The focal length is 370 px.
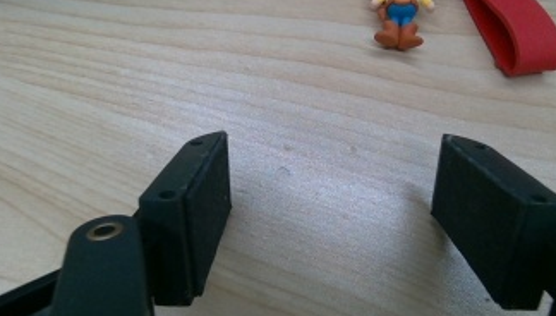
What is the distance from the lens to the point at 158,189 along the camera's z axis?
2.74 inches

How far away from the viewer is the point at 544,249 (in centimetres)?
6.4

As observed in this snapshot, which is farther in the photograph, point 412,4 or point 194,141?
point 412,4

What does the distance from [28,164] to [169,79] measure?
0.050 meters

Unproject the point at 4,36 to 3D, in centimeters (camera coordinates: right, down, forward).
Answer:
(-10.1, -4.5, 14.2)

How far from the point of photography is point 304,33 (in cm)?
13.8

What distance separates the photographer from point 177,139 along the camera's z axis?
120 mm

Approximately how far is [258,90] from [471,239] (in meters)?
0.080

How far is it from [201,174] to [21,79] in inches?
3.85

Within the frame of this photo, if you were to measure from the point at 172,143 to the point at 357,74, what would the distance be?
0.066 metres

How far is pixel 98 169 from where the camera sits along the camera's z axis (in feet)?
0.382

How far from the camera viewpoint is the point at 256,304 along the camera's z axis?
0.319 ft

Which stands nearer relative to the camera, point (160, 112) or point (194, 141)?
point (194, 141)

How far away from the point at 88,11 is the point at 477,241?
0.507 feet

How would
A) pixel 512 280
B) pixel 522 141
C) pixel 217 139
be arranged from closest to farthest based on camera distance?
pixel 512 280 → pixel 217 139 → pixel 522 141

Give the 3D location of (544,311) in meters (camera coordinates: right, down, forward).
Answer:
(0.068, 0.039, 0.092)

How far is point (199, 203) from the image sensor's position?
0.242 ft

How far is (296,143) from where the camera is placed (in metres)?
0.117

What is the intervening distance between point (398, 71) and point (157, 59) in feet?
0.283

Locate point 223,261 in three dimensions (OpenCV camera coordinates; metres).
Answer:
(-0.014, 0.028, 0.102)

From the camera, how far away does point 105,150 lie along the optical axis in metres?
0.119

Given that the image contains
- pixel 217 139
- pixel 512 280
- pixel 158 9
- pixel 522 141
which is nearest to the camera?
pixel 512 280
